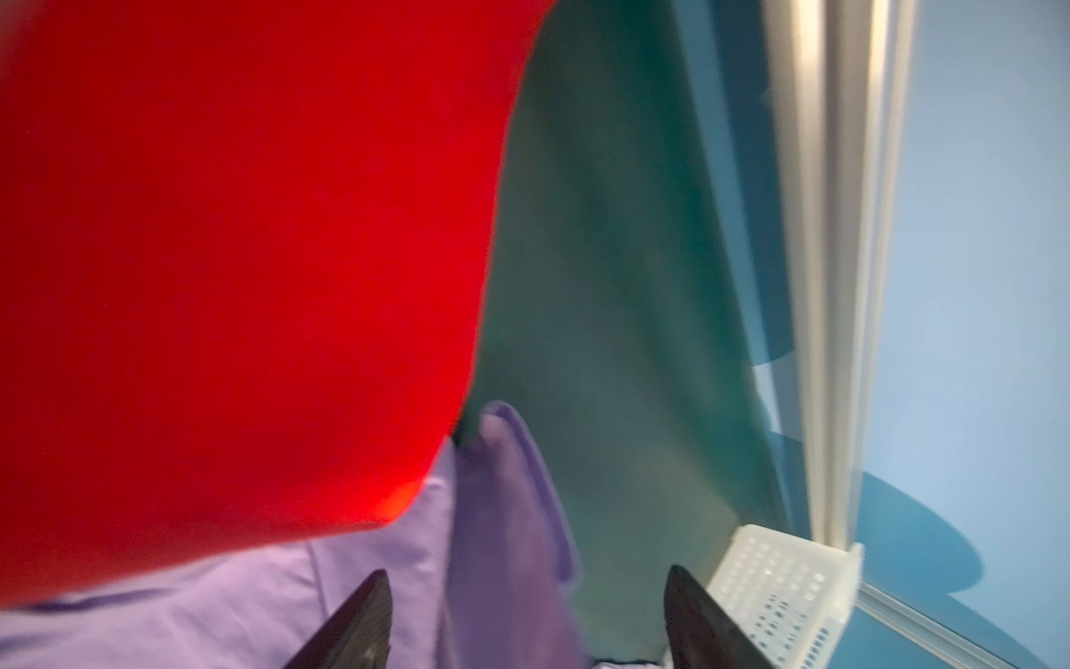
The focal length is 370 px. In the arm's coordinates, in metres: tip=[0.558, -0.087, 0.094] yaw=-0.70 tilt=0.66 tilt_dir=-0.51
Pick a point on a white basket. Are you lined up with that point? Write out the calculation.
White basket: pixel (786, 581)
Spot straight below the gripper: (405, 434)
Gap right in the picture: about 0.336 m
Gap up in the picture: about -0.245 m
Picture right, in the arm's axes = (cos(yaw), sin(yaw)) = (cos(-0.70), sin(-0.70)) = (0.765, -0.644)
Picture up, in the arm's axes = (-sin(yaw), cos(yaw)) = (0.644, 0.765)
Move = gap right * picture right + gap up * picture up = 0.336 * (0.765, -0.644) + (-0.245) * (0.644, 0.765) = (0.099, -0.404) m
Goal = tip + move = (0.558, -0.087) + (0.099, -0.404) = (0.657, -0.491) m
Distance to move = sqrt(0.099^2 + (-0.404)^2) = 0.416 m
Lined up (within 0.02 m)? 0.416 >= 0.02, so no
